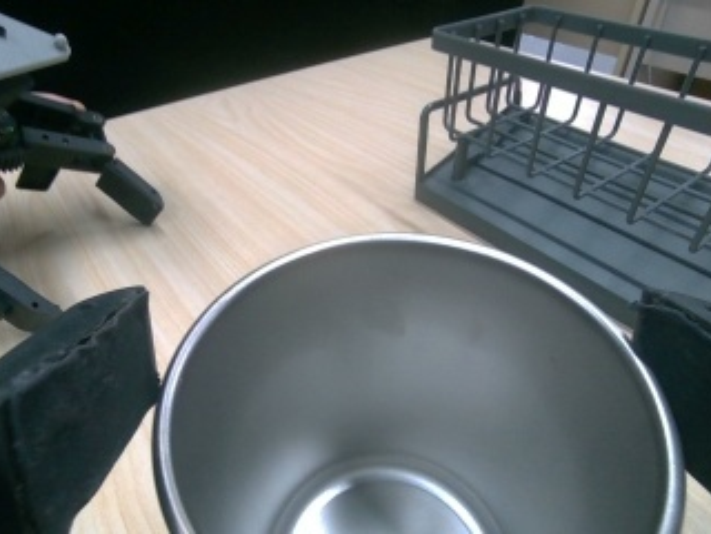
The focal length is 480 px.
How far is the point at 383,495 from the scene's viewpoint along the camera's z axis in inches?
4.58

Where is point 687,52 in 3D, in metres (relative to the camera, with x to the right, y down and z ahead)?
(0.177, -0.115, 0.262)

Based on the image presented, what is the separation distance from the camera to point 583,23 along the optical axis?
0.288 m

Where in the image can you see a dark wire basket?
(638, 156)

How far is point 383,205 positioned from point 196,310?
5.43 inches

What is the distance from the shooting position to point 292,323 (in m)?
0.102

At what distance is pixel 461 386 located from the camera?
112 millimetres

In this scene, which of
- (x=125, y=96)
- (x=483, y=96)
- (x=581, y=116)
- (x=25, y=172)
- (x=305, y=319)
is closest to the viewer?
(x=305, y=319)

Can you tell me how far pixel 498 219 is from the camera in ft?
0.933

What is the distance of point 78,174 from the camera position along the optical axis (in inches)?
13.77

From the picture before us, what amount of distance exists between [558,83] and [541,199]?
3.13 inches

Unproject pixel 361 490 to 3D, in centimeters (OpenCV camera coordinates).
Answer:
(0.1, 5.5, 11.7)

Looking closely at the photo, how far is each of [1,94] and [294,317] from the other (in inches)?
7.89

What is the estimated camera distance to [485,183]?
30.5 centimetres

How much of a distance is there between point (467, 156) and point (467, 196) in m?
0.031

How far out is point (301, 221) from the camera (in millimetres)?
305

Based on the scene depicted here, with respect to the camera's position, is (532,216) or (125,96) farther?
(125,96)

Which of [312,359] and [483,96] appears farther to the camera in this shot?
[483,96]
